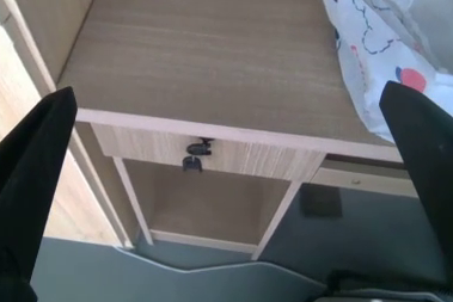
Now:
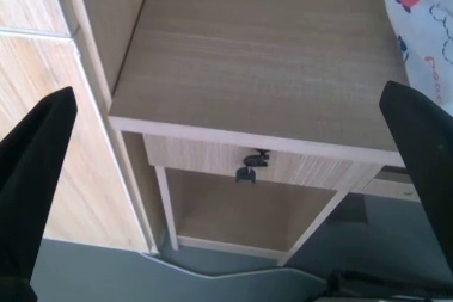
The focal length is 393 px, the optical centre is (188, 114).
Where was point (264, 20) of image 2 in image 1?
[213, 12]
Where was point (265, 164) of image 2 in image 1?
[209, 152]
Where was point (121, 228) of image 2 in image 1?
[89, 221]
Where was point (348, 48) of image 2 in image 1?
[293, 38]
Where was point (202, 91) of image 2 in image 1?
[144, 80]
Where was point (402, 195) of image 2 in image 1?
[352, 184]
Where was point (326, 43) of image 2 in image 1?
[272, 34]
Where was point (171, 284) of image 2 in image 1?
[145, 278]
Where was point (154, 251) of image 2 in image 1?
[129, 245]
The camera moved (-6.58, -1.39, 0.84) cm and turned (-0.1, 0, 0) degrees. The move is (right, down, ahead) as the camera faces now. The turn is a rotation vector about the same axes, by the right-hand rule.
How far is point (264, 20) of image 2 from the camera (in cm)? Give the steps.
Same point in image 1: (213, 12)
Lens distortion: small
Without the rotation = (213, 12) rotated by (0.1, 0, 0) degrees = (213, 11)
Parallax in x = 213 − 264 = -51 px
Pixels from centre = 213 − 188 = 25 px
Depth = (focal length × move right − pixels from centre × move ahead) ÷ parallax = (393 × (-6.58) − 25 × 0.84) ÷ (-51) = (-2585.94 − 21) ÷ (-51) = -2606.94 ÷ (-51) = 51.1 cm
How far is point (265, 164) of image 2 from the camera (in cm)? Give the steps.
Same point in image 1: (209, 152)
Lens distortion: small
Without the rotation = (209, 152) rotated by (0.1, 0, 0) degrees = (209, 151)
Parallax in x = 209 − 265 = -56 px
Pixels from centre = 209 − 188 = 21 px
Depth = (focal length × move right − pixels from centre × move ahead) ÷ parallax = (393 × (-6.58) − 21 × 0.84) ÷ (-56) = (-2585.94 − 17.64) ÷ (-56) = -2603.58 ÷ (-56) = 46.5 cm
